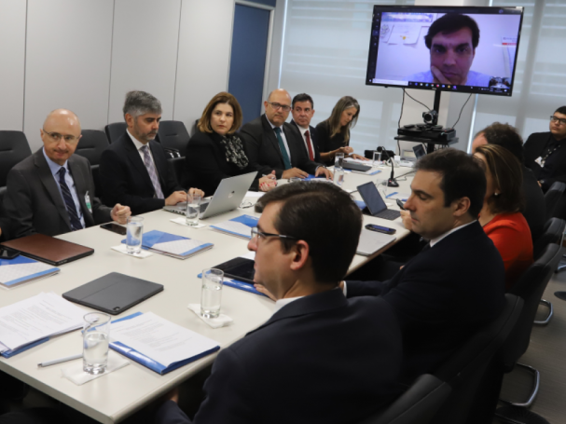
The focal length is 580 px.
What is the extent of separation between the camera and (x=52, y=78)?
498 centimetres

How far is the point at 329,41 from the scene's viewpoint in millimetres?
7936

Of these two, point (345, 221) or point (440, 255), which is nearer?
point (345, 221)

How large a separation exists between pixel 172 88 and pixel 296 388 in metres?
5.69

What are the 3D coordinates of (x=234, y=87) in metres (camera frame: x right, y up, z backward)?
(-0.65, 1.66, -7.59)

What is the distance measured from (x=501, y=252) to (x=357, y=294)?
71cm

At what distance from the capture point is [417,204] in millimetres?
2265

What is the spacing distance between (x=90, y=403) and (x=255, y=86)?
7.03m

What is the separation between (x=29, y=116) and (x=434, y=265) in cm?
403

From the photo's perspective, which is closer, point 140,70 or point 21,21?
point 21,21

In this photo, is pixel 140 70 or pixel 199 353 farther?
pixel 140 70

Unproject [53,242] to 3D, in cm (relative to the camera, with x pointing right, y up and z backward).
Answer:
(-102, -14, -249)

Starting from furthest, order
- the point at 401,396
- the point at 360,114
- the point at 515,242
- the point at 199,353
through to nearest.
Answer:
the point at 360,114, the point at 515,242, the point at 199,353, the point at 401,396

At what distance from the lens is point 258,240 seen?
1530 millimetres

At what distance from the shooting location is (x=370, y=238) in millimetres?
3213

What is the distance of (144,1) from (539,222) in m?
4.27

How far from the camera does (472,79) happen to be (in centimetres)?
608

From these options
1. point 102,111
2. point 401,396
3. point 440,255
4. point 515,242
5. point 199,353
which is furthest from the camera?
point 102,111

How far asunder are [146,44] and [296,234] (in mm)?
5103

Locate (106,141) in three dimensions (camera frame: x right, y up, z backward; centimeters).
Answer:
(-173, 69, -552)

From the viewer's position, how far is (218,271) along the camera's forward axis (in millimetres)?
2055

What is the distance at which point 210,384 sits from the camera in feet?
4.32

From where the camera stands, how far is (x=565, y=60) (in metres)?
6.82
